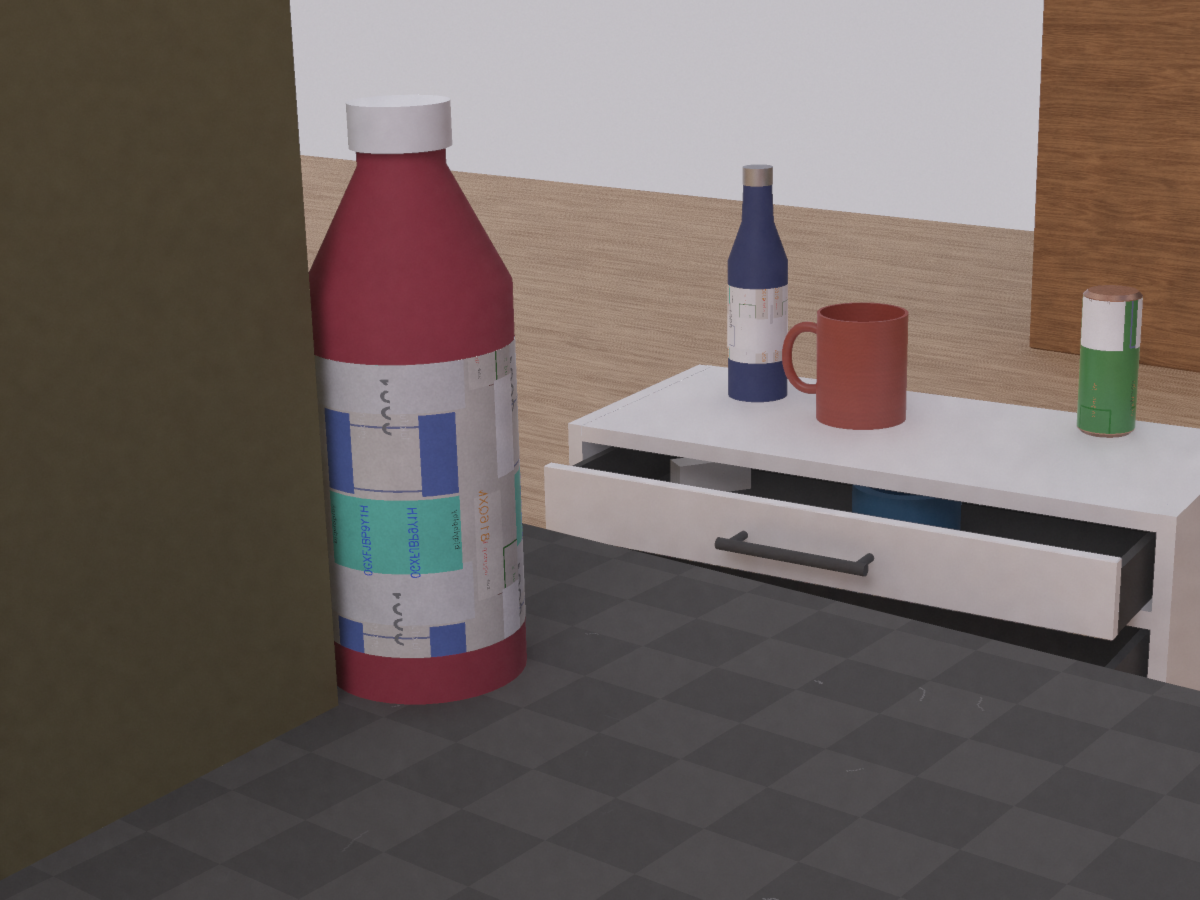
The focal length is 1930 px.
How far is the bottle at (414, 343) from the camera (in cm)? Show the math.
Physical size ≈ 17.8 cm
Endpoints: (398, 95), (439, 702)
Size in pixels = sqrt((439 - 398)^2 + (702 - 95)^2) = 608 px
Distance = focal length * physical size / size in pixels = 1930 * 17.8 / 608 = 56.5 cm
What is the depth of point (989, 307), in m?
4.292
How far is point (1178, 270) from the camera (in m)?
3.685
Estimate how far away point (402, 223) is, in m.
0.545
